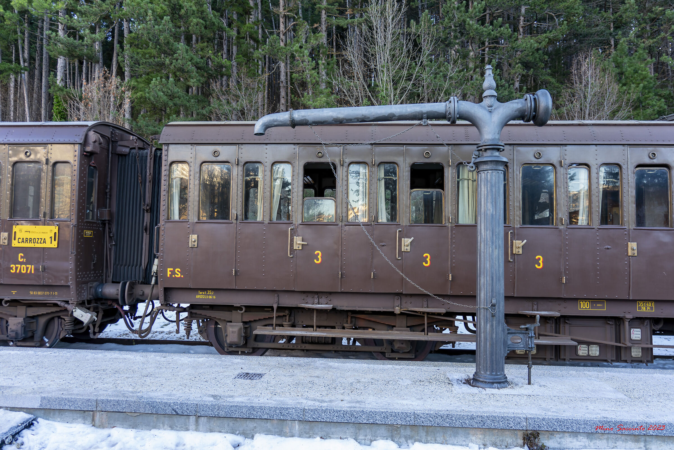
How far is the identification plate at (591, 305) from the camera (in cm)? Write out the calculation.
Endpoints: (578, 305), (605, 305)
Physical size: about 36.8 cm
Size in the image = 605 - 578 = 27 px
Focal length: about 490 px
Distance = focal length * physical size / size in the image = 490 * 36.8 / 27 = 667.9 cm
